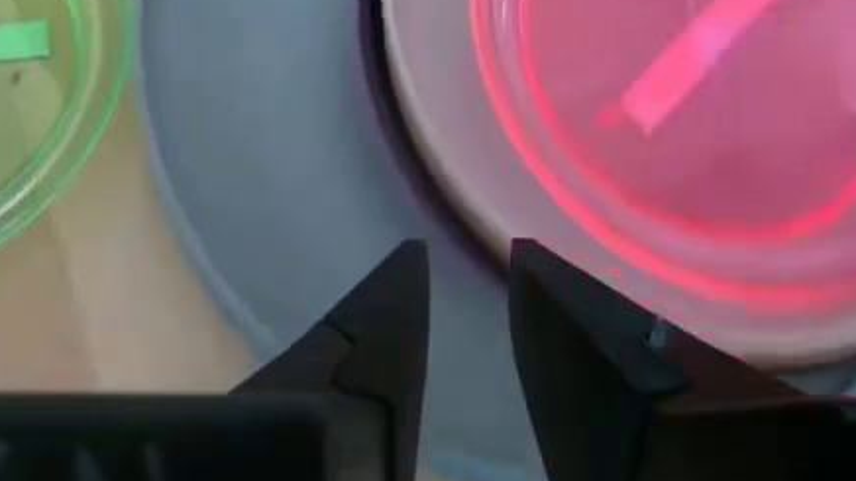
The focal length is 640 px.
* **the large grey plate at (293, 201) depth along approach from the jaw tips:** 68 millimeters
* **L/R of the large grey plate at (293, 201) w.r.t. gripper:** left
